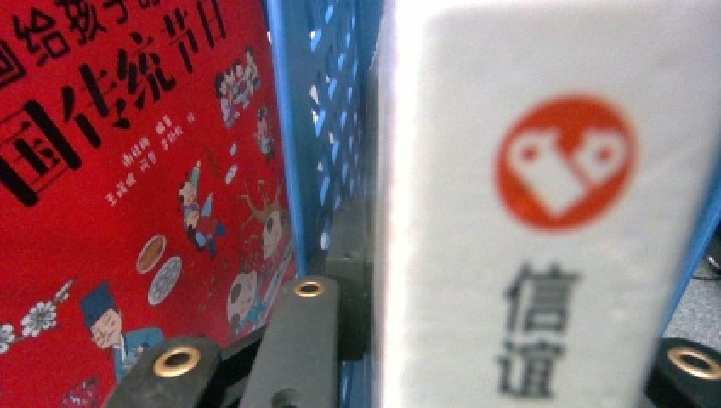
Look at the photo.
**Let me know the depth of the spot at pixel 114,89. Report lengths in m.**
Maybe 0.093 m.

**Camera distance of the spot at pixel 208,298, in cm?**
The camera is 14.2 cm from the spot at pixel 208,298.

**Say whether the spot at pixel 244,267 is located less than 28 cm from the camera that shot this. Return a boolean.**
True

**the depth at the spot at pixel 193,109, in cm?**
About 12.4 cm from the camera.

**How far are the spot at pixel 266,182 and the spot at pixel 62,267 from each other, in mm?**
Estimated: 106 mm.

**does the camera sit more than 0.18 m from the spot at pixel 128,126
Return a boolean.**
False

